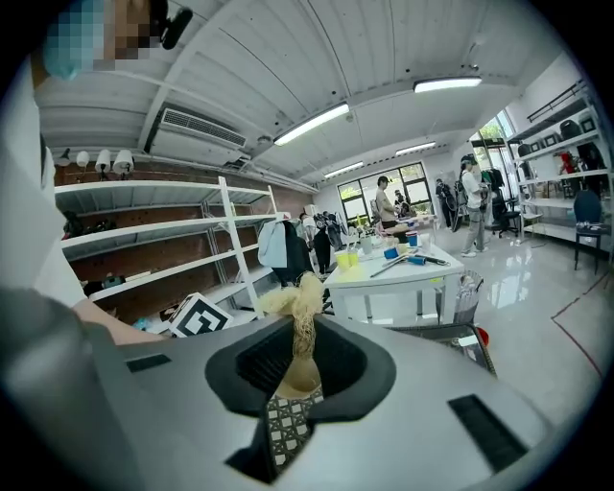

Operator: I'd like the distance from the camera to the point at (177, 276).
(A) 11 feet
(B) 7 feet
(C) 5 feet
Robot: (C) 5 feet
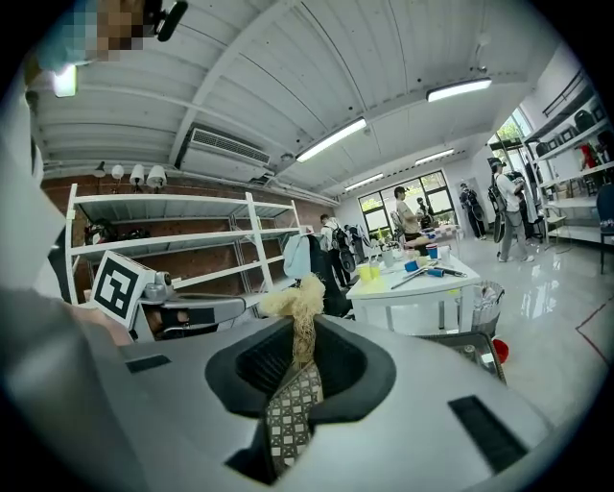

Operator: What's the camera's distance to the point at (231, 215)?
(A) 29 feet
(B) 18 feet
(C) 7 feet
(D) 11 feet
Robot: (C) 7 feet
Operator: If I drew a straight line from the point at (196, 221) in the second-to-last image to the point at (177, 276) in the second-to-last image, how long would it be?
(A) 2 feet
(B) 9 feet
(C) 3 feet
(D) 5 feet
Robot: (C) 3 feet
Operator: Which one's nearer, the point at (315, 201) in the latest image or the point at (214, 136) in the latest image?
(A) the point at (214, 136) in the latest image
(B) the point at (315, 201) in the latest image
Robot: (A) the point at (214, 136) in the latest image
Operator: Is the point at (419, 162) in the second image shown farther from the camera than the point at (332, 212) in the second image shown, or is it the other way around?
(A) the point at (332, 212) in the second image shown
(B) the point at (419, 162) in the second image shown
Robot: (A) the point at (332, 212) in the second image shown
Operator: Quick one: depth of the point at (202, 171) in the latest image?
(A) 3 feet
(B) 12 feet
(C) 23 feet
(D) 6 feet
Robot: (D) 6 feet
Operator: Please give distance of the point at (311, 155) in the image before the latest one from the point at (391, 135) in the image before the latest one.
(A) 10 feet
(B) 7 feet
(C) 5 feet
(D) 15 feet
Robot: (B) 7 feet
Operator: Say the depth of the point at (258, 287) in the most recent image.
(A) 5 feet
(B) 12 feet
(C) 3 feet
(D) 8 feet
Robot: (D) 8 feet
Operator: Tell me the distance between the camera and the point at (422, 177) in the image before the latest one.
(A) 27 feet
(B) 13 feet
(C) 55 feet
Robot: (B) 13 feet
